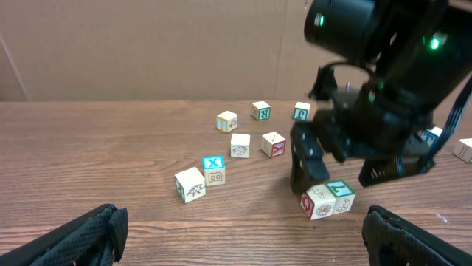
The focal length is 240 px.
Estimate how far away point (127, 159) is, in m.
0.394
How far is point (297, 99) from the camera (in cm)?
63.6
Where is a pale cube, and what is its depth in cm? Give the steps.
Pixel: (318, 199)
Endpoints: (305, 210), (332, 195)
Span in the image = √((332 - 305)² + (210 - 195)²) = 31 px
True span ≈ 3.8 cm
Distance from the camera = focal length × true span / span in the image = 240 × 3.8 / 31 = 29.4 cm
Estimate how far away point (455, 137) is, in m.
0.484
